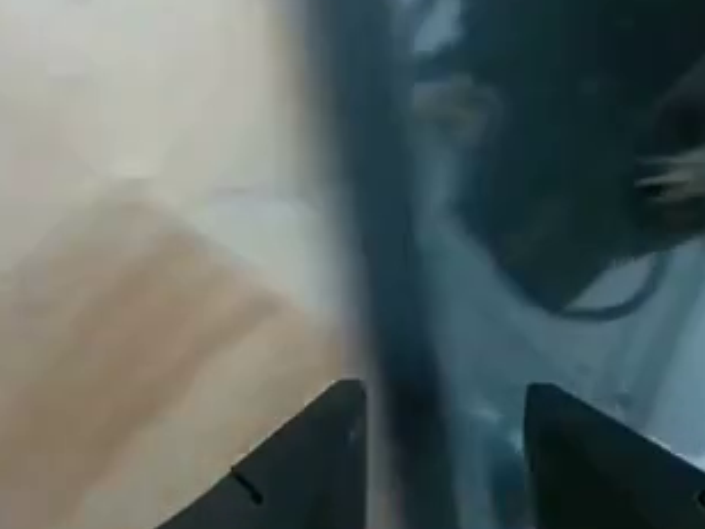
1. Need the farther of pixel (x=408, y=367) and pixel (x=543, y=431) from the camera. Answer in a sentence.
Pixel (x=408, y=367) is more distant.
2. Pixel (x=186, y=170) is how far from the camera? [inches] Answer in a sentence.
I'd say 4.4 in.
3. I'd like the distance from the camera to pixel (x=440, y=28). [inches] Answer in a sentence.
It's roughly 4.9 in from the lens.
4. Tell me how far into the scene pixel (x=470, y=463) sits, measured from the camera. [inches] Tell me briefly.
Roughly 5.2 in from the viewpoint.
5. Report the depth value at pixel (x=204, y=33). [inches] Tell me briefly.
About 4.5 in from the camera.
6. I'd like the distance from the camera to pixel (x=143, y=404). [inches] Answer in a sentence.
Pixel (x=143, y=404) sits about 4.4 in away.
